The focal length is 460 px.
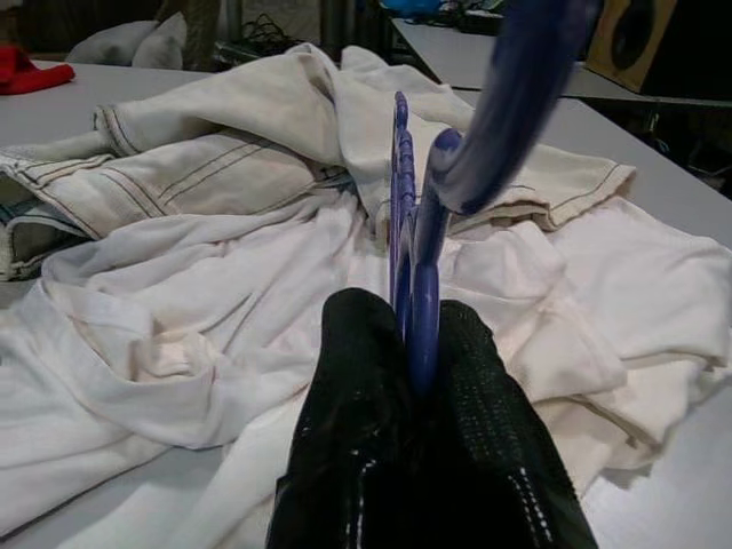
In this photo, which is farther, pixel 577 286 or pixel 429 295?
pixel 577 286

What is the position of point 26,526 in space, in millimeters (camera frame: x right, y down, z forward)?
(-112, 83, 154)

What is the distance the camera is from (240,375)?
0.197m

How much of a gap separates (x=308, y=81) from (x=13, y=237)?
187 millimetres

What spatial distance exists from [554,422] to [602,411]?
23 mm

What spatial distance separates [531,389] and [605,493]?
47mm

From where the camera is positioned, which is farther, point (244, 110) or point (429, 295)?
point (244, 110)

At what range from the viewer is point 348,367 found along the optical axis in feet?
0.217

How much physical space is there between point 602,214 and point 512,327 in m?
0.136

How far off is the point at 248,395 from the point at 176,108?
160 millimetres

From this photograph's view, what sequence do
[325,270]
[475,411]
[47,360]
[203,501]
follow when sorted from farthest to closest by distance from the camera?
[325,270]
[47,360]
[203,501]
[475,411]

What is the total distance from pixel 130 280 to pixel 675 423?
25.3 centimetres

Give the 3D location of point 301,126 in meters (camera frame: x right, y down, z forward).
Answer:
(-0.037, -0.088, 0.272)

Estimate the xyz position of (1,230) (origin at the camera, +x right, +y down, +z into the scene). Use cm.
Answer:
(-17.9, -2.3, 22.7)

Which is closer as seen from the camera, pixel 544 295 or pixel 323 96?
pixel 544 295

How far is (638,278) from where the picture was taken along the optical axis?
0.247 m

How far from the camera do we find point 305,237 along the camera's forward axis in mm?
254

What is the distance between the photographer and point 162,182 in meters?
0.236

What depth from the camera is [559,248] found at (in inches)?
10.09

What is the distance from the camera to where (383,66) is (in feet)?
1.362

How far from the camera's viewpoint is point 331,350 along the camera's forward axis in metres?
0.071

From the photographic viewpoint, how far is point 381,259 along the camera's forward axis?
25.3 centimetres

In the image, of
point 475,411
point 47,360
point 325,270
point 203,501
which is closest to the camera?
point 475,411
